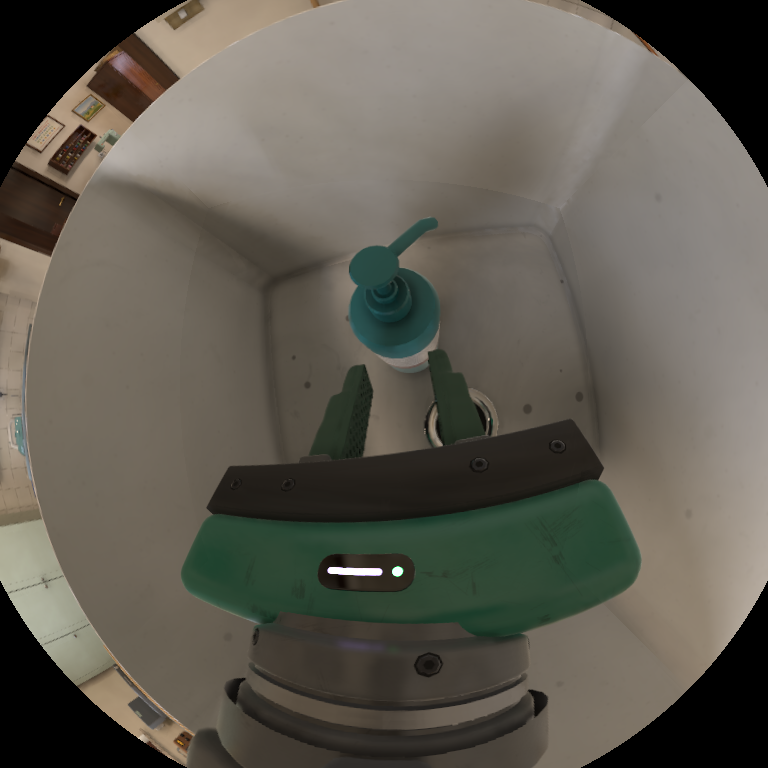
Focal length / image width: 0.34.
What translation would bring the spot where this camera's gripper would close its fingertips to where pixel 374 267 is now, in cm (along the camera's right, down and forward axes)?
(-1.4, -5.0, -3.3)

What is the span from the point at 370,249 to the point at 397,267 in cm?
1.8

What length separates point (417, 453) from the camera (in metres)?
0.065

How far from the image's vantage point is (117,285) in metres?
0.128

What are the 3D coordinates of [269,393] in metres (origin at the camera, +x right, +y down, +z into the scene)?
(-0.161, 0.013, 0.342)

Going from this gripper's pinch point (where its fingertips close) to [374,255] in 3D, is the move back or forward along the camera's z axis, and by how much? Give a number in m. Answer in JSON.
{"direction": "back", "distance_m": 0.033}

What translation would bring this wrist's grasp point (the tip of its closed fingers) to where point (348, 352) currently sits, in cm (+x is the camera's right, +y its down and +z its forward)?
(-5.4, -3.3, 17.6)

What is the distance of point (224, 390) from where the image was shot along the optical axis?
0.260 metres

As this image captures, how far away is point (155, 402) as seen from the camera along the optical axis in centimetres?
16.9

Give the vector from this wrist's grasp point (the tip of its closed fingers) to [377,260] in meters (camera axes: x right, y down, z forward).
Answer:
(-0.012, -0.054, -0.033)

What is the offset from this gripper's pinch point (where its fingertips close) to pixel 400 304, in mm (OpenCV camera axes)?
(1, -41, 0)

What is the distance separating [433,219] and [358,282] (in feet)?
0.183

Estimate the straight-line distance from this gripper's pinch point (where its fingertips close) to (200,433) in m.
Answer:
0.213

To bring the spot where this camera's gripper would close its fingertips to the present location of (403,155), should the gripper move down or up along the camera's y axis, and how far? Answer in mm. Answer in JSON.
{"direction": "up", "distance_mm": 210}

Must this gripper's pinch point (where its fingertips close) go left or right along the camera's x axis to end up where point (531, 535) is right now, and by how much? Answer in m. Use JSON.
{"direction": "right", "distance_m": 0.018}

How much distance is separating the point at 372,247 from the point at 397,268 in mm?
19

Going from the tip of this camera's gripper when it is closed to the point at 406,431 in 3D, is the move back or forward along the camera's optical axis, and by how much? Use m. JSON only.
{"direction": "forward", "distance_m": 0.157}

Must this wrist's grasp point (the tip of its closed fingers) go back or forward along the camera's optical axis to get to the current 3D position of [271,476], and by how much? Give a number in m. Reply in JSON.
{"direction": "back", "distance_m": 0.083}

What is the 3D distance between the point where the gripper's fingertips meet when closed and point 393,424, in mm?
170

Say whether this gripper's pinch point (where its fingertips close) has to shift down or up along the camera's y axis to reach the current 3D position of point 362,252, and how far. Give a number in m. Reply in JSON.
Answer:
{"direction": "up", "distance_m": 0.060}
